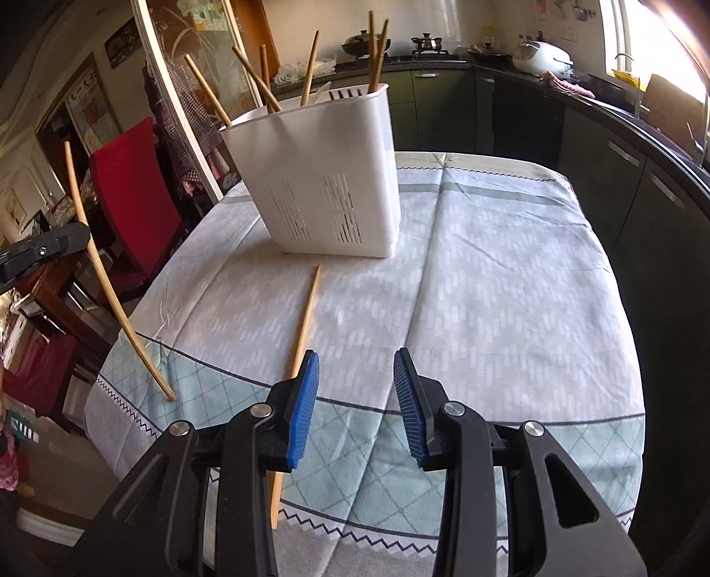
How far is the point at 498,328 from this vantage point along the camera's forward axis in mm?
196

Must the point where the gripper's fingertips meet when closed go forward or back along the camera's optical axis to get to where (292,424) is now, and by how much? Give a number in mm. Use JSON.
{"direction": "back", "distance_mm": 56}

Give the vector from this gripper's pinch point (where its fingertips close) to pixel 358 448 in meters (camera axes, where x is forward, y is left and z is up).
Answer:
(0.033, -0.003, -0.067)

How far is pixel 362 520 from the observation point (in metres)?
0.129

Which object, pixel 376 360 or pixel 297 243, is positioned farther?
pixel 297 243

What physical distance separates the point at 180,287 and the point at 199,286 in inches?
1.58

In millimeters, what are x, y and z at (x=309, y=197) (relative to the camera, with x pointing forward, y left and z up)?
(227, 37, 83)

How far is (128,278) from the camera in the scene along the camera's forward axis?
87.3 cm

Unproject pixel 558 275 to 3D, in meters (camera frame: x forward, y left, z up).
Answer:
(0.211, -0.200, 0.017)

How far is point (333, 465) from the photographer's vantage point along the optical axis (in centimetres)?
15.7

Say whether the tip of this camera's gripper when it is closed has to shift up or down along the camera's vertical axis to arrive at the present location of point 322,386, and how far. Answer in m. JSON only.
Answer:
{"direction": "down", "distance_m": 0.034}

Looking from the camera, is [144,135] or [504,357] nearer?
[504,357]

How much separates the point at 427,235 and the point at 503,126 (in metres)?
1.296

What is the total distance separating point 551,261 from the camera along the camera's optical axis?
22.3 cm

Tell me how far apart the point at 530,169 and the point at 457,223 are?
217mm

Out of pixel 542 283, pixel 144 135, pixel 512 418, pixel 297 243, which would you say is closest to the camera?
pixel 512 418

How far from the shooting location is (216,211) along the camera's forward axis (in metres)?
0.428

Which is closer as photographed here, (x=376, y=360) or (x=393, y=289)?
(x=376, y=360)

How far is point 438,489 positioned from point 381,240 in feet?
0.686

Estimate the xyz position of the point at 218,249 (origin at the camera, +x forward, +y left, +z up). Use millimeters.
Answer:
(346, 186, 61)

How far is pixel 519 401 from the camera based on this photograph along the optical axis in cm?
15.6

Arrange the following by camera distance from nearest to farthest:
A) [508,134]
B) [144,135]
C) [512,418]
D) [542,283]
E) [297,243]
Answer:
1. [512,418]
2. [542,283]
3. [297,243]
4. [144,135]
5. [508,134]

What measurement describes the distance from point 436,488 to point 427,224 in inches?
9.99

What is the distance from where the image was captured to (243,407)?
195 millimetres

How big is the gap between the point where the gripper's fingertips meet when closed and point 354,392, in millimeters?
70

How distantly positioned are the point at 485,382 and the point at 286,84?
1.861 metres

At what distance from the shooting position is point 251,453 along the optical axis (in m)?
0.059
